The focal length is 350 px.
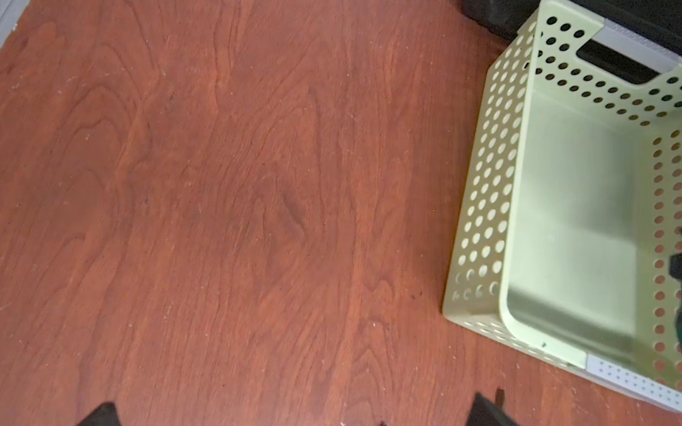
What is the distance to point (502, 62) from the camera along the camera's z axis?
394mm

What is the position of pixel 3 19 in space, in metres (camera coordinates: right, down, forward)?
(-0.306, -0.165, 0.282)

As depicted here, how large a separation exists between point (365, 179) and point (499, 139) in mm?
122

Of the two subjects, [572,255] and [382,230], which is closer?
[382,230]

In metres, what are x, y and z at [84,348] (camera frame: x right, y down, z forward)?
(-0.182, 0.090, 0.229)

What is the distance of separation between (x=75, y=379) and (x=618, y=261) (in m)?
0.493

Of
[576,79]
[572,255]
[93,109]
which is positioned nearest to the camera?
[93,109]

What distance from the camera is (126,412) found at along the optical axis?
0.746 ft

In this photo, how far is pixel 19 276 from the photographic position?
22.7 cm

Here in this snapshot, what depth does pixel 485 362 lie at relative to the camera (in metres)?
0.321

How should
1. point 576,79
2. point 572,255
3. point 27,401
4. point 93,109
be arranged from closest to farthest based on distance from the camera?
point 27,401 → point 93,109 → point 572,255 → point 576,79

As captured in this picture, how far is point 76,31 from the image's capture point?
0.946 feet

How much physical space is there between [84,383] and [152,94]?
22.0 cm

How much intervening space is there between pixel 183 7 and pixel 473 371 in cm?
41.2

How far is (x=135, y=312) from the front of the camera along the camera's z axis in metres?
0.245

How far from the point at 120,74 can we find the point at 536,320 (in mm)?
428

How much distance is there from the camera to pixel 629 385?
0.256m

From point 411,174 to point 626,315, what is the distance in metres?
0.242

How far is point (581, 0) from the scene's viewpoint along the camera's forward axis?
38.5 centimetres

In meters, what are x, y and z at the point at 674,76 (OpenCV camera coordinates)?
(0.318, -0.123, 0.384)

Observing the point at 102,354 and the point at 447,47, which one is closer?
the point at 102,354

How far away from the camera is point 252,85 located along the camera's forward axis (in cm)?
32.8

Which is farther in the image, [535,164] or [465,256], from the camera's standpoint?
[535,164]
